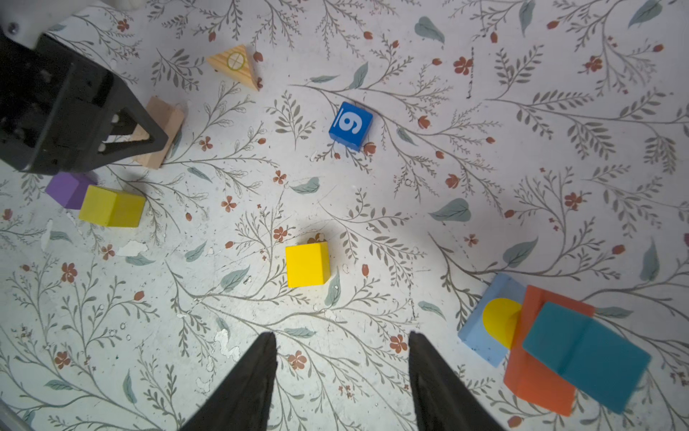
**If the only one of the light blue block at pixel (x=601, y=362) and the wooden triangle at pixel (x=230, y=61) left unmoved is the one nearest the lens, is the wooden triangle left unmoved?**
No

**Would a block dropped immediately to the image-left of the light blue block at pixel (x=601, y=362) crowd the space between the light blue block at pixel (x=601, y=362) and the wooden triangle?**
Yes

**Is less or more of the wooden triangle found on the photo's left half than on its right half?**
More

**Ranked by vertical place in the image, with rank 1 nearest the top edge, which of the wooden triangle or the blue cube at pixel (x=350, y=126) has the lower-numbered rank?**
The wooden triangle

**From the camera's view, is the claim 'the light blue block at pixel (x=601, y=362) is not right of the glossy yellow block at pixel (x=307, y=258)' mistaken?**
Yes

